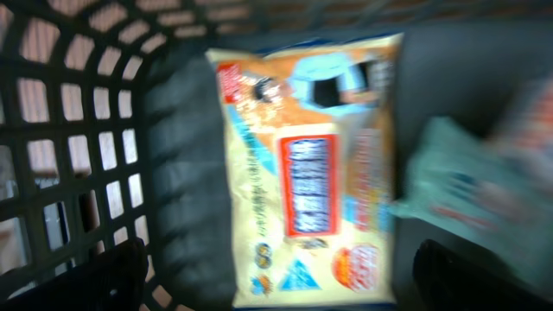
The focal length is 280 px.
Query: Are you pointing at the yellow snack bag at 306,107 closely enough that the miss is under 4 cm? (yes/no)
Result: Yes
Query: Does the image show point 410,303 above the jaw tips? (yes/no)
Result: No
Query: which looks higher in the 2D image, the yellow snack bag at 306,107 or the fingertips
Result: The yellow snack bag at 306,107
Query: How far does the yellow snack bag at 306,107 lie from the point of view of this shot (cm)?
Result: 19.6 cm
